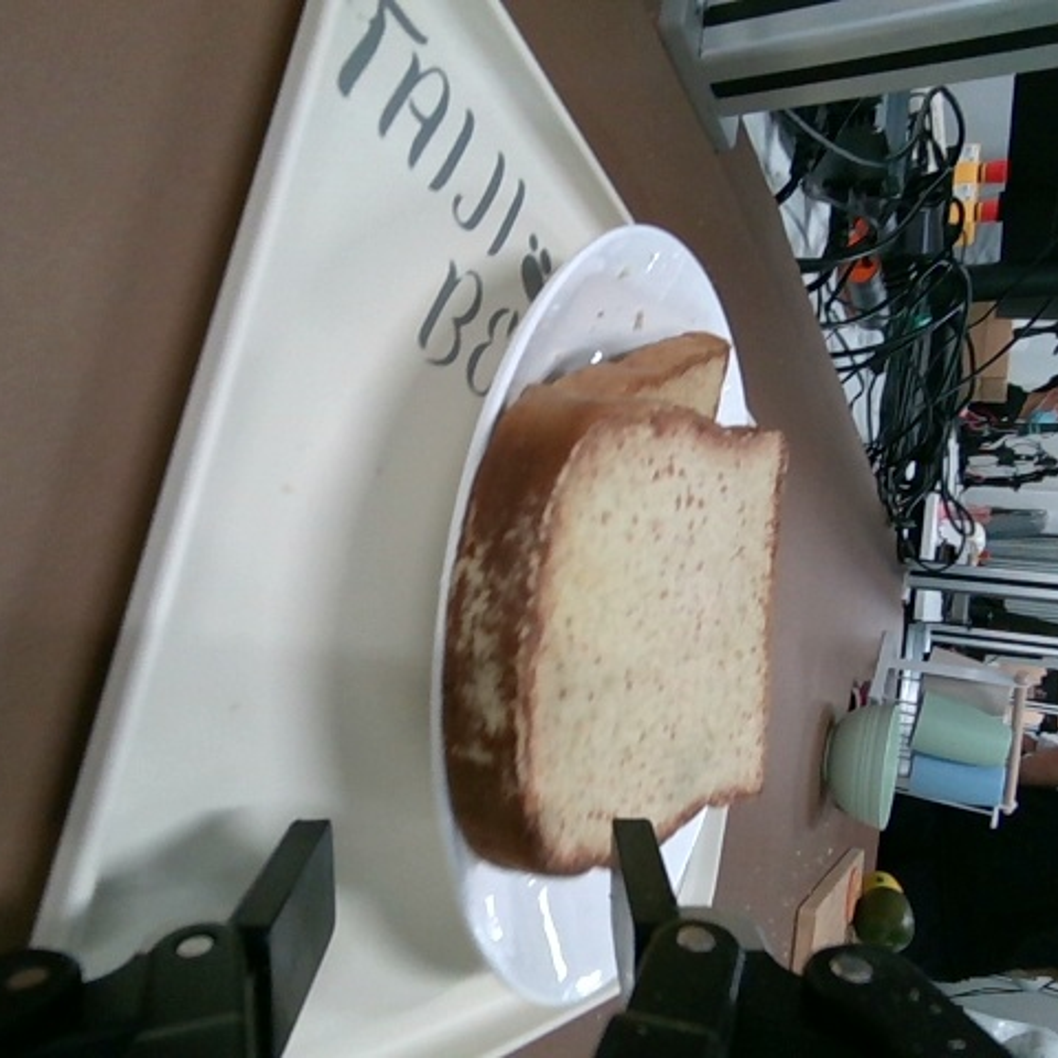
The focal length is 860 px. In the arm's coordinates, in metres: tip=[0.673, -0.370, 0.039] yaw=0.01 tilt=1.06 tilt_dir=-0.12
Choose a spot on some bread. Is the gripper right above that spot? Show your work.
Bread: at (613, 567)
Where the gripper would land: (303, 807)
Gap right in the image ≈ 0.041 m
Gap up in the image ≈ 0.051 m
Image right, in the arm's axes = (cos(yaw), sin(yaw)) = (cos(0.01), sin(0.01)) = (1.000, 0.010)
Image up, in the arm's axes = (-sin(yaw), cos(yaw)) = (-0.010, 1.000)
Move = gap right × image right + gap up × image up = 0.041 × (1.000, 0.010) + 0.051 × (-0.010, 1.000) = (0.040, 0.051) m
Goal = tip + move = (0.673, -0.370) + (0.040, 0.051) = (0.713, -0.319) m
Length of the move = √(0.040² + 0.051²) = 0.065 m
Lined up (within 0.02 m)? 0.065 ≥ 0.02, so no
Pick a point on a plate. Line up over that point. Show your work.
Plate: at (633, 292)
Where the gripper would land: (303, 807)
Gap right in the image ≈ 0.120 m
Gap up in the image ≈ 0.114 m
Image right, in the arm's axes = (cos(yaw), sin(yaw)) = (cos(0.01), sin(0.01)) = (1.000, 0.010)
Image up, in the arm's axes = (-sin(yaw), cos(yaw)) = (-0.010, 1.000)
Move = gap right × image right + gap up × image up = 0.120 × (1.000, 0.010) + 0.114 × (-0.010, 1.000) = (0.119, 0.115) m
Goal = tip + move = (0.673, -0.370) + (0.119, 0.115) = (0.792, -0.255) m
Length of the move = √(0.119² + 0.115²) = 0.165 m
Lined up before the move (within 0.02 m)? 0.165 ≥ 0.02, so no
